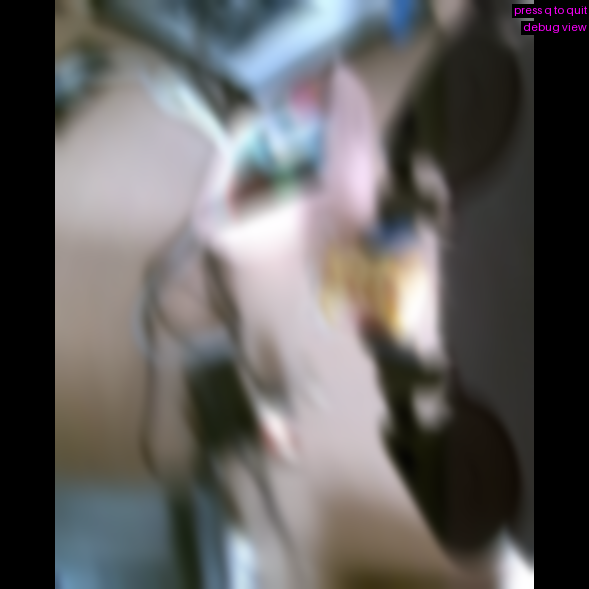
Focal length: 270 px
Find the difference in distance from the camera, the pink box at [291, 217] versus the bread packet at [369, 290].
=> 10.3 centimeters
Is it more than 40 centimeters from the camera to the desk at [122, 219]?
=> No
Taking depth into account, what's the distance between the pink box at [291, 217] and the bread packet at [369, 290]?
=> 12.8 centimeters
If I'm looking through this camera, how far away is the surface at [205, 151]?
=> 39.5 centimeters
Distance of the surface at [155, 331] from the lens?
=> 27.7 centimeters
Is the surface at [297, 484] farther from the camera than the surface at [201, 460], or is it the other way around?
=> The surface at [201, 460]
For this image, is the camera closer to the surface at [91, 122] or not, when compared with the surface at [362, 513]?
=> No
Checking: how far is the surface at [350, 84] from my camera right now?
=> 23.4 centimeters
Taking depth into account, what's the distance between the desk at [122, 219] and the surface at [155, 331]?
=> 13.8 centimeters
